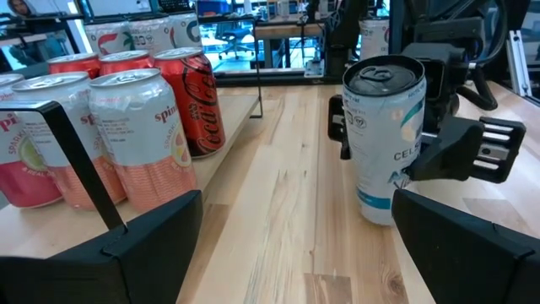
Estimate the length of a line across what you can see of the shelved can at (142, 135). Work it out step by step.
Real size: about 6.7 cm
Edge pixels: (108, 150), (181, 119)
Size in pixels = sqrt((181 - 108)^2 + (150 - 119)^2) = 79 px
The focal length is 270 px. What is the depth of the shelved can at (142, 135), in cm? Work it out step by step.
Distance = focal length * real size / size in pixels = 270 * 6.7 / 79 = 22.9 cm
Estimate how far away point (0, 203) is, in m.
0.309
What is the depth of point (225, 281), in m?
0.255
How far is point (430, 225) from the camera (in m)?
0.085
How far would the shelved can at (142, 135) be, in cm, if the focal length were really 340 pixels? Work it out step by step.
Distance = focal length * real size / size in pixels = 340 * 6.7 / 79 = 28.8 cm
